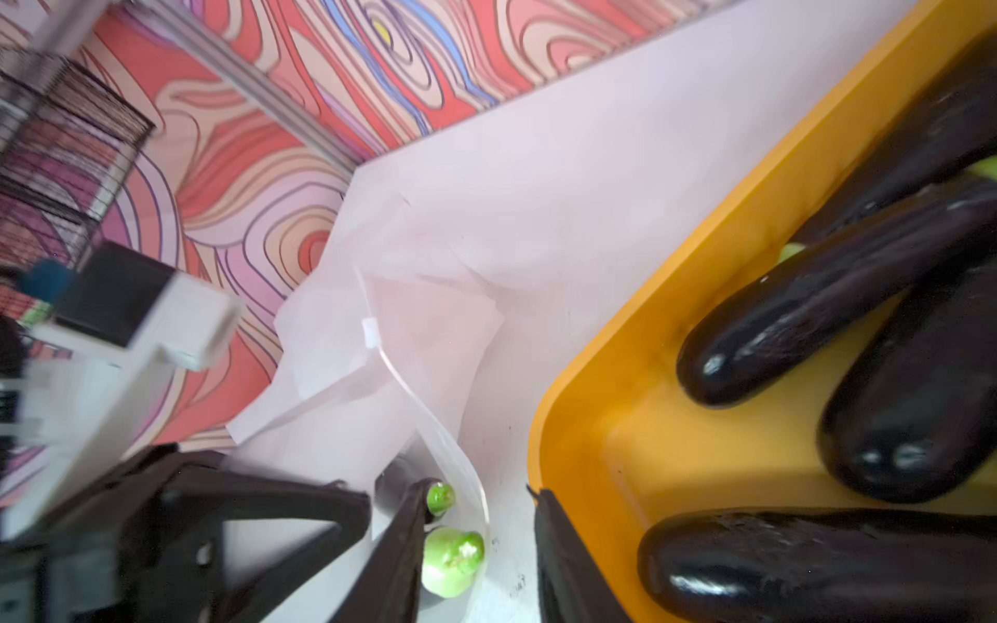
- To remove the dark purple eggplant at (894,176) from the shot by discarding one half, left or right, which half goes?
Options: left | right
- right
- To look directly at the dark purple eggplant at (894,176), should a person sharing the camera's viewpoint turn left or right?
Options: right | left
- right
